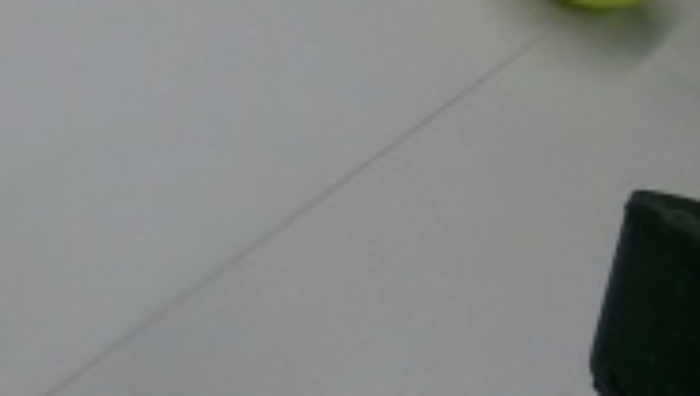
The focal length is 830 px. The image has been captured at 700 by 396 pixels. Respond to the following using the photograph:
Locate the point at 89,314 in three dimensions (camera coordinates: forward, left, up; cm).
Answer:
(21.3, 7.0, -3.1)

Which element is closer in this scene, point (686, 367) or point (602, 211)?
point (686, 367)

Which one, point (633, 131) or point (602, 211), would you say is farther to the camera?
point (633, 131)

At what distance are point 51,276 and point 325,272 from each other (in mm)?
80

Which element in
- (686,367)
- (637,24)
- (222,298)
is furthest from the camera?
(637,24)

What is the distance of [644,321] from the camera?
9.1cm

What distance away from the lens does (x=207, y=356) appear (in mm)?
216

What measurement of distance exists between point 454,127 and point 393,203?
0.047 meters

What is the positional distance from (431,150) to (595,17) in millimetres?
119

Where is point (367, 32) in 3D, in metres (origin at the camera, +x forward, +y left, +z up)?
(0.327, -0.005, 0.061)

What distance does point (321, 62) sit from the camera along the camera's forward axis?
30.8 centimetres

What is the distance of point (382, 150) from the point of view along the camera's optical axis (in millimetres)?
288

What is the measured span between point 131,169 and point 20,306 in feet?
0.197

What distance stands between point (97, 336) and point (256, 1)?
159mm

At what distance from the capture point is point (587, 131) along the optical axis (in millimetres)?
324

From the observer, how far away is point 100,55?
279mm

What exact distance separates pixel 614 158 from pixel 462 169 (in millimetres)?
60

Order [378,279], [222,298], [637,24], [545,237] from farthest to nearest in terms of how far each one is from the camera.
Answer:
[637,24], [545,237], [378,279], [222,298]

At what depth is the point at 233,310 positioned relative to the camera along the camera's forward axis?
229 mm

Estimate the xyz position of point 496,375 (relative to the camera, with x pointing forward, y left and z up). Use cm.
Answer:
(24.1, -4.0, -5.0)

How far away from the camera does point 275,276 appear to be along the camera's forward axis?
0.789 ft

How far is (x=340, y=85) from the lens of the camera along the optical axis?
303 millimetres

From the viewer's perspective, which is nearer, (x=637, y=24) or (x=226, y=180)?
(x=226, y=180)
